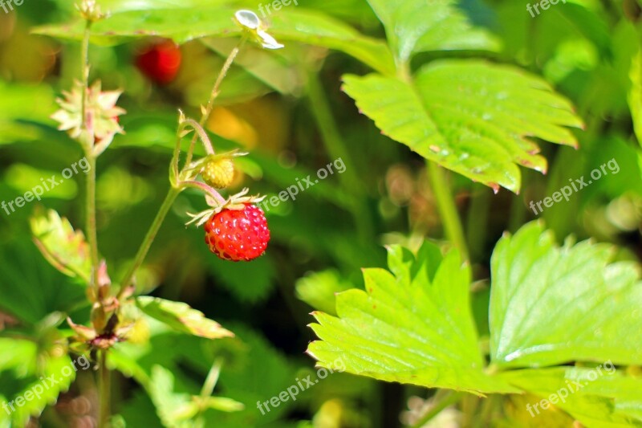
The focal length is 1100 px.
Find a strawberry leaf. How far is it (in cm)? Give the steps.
Pixel: (469, 116)
Opposite edges: (345, 91), (573, 136)
Span in pixels = sqrt((573 - 345)^2 + (136 - 91)^2) = 232 px
Physical span: about 4.4 cm
Depth = focal length * physical span / span in pixels = 1100 * 4.4 / 232 = 20.9 cm
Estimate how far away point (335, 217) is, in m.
0.288
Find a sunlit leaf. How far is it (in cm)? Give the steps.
Pixel: (181, 317)
Opposite edges: (136, 299), (231, 336)
Span in pixels = sqrt((231 - 136)^2 + (336 - 299)^2) = 102 px
Physical span: about 1.7 cm
Depth = focal length * physical span / span in pixels = 1100 * 1.7 / 102 = 18.3 cm
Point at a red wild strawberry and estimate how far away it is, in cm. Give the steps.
Pixel: (237, 233)
Opposite edges: (205, 238), (268, 229)
Span in pixels = sqrt((268 - 205)^2 + (238 - 229)^2) = 64 px
Physical span: about 1.0 cm
Depth = focal length * physical span / span in pixels = 1100 * 1.0 / 64 = 17.2 cm
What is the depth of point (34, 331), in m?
0.207
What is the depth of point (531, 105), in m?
0.211
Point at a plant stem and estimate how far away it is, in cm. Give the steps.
Pixel: (91, 218)
Opposite edges: (90, 152), (96, 295)
Span in pixels = sqrt((96 - 90)^2 + (295 - 152)^2) = 143 px
Physical span: about 2.4 cm
Depth = focal length * physical span / span in pixels = 1100 * 2.4 / 143 = 18.5 cm
